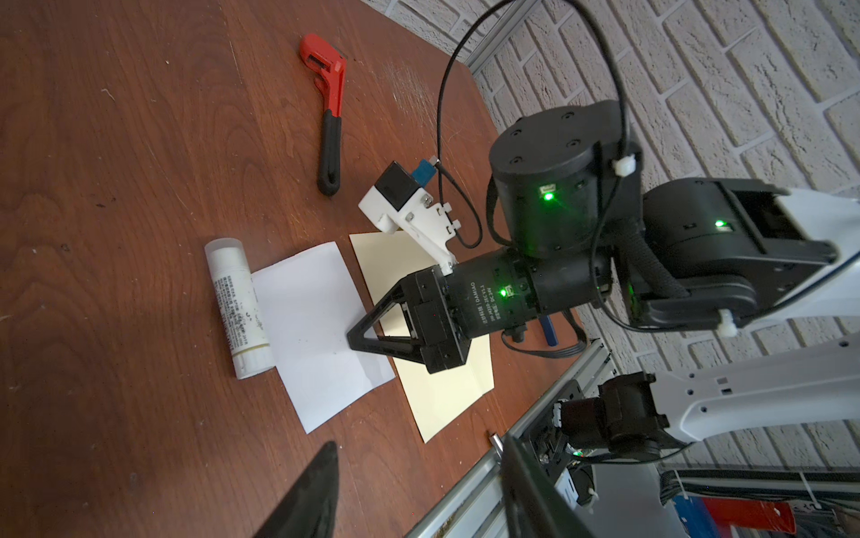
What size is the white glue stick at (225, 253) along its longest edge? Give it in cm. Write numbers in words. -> Ten centimetres.
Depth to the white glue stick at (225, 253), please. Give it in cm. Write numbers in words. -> Twenty-three centimetres.
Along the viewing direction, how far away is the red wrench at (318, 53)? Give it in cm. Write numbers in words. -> Thirty-eight centimetres.
